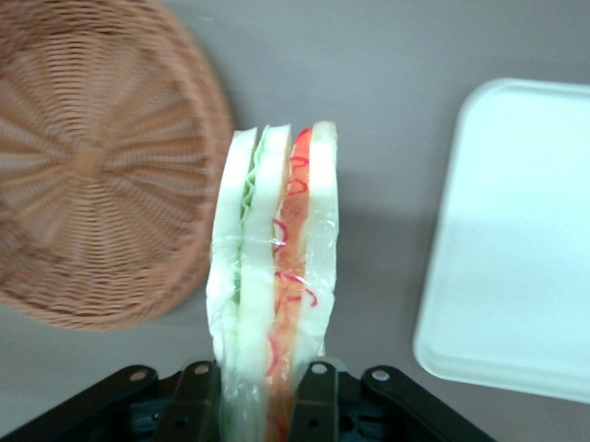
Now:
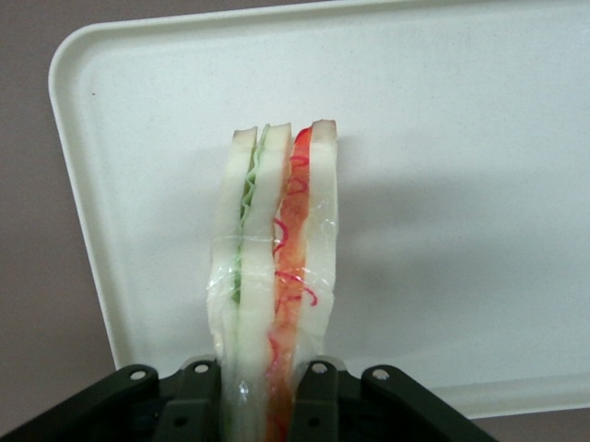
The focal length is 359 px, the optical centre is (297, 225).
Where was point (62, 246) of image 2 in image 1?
[409, 214]
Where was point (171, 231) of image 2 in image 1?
[494, 223]
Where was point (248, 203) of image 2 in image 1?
moved
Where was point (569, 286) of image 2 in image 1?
out of view
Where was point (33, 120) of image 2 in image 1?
[429, 126]
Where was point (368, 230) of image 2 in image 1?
out of view
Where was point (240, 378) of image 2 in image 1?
moved
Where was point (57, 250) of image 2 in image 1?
[405, 216]
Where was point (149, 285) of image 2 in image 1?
[462, 257]
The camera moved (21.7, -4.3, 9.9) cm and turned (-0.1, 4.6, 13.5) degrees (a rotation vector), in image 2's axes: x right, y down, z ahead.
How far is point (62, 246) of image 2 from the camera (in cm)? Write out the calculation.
Same point in image 1: (409, 214)
Lens distortion: small
Without the rotation = (409, 214) rotated by (0.1, -4.6, -13.5) degrees = (373, 192)
Shift in x = 373 - 62 = 311 px
Pixels from centre = 373 - 297 = 76 px
Depth = (focal length * move right - pixels from centre * move ahead) / shift = (359 * 21.7 - 76 * 9.9) / 311 = (7790.3 - 752.4) / 311 = 7037.9 / 311 = 22.6 cm
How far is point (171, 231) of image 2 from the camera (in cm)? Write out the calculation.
Same point in image 1: (494, 223)
Lens distortion: small
Without the rotation = (494, 223) rotated by (0.1, -4.6, -13.5) degrees = (453, 182)
Shift in x = 453 - 171 = 282 px
Pixels from centre = 453 - 297 = 156 px
Depth = (focal length * move right - pixels from centre * move ahead) / shift = (359 * 21.7 - 156 * 9.9) / 282 = (7790.3 - 1544.4) / 282 = 6245.9 / 282 = 22.1 cm
